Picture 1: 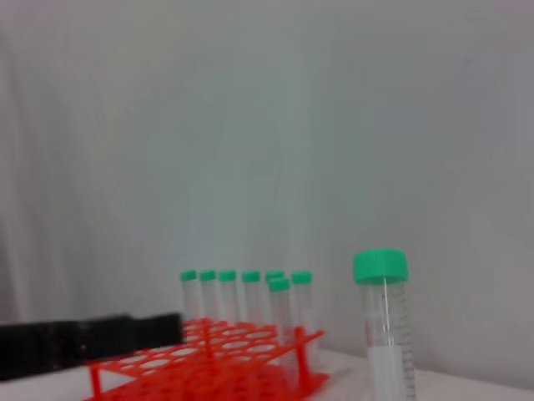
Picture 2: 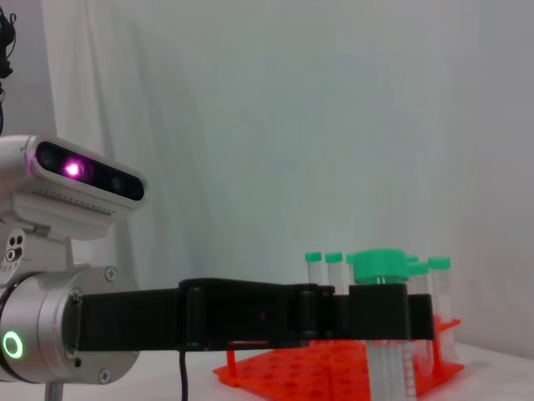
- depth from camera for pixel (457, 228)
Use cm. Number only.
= 61.6
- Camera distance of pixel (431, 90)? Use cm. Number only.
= 62.6
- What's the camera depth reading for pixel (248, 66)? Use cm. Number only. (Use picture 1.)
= 69.4
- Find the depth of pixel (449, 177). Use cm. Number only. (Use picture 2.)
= 61.8
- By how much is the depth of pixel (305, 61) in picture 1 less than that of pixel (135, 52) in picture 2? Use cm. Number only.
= 50.9
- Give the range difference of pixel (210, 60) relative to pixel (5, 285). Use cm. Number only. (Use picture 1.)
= -64.0
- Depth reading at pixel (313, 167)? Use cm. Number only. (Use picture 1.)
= 63.7
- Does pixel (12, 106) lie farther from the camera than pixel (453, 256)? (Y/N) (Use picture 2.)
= Y
